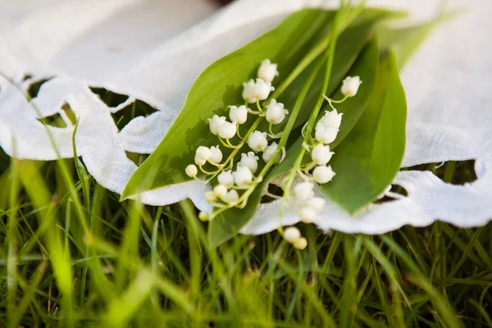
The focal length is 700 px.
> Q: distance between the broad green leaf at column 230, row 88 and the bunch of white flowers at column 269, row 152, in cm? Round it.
4 centimeters
